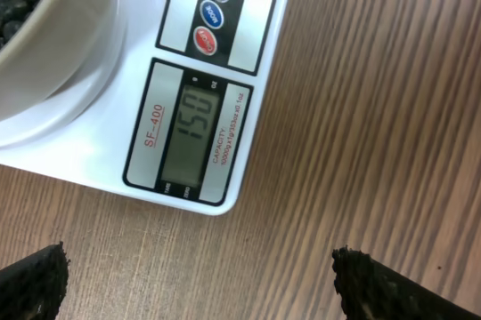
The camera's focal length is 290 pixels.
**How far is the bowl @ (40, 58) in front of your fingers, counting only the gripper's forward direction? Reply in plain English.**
The axial distance from the jaws to the bowl is 1.3cm.

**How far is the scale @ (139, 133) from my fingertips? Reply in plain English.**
From the end effector fingertips to the scale it is 8.1cm.

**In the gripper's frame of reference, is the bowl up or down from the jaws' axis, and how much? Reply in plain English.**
Looking through the wrist camera, the vertical separation between the gripper's forward line and the bowl is 6.3cm up.

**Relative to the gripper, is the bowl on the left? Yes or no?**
yes

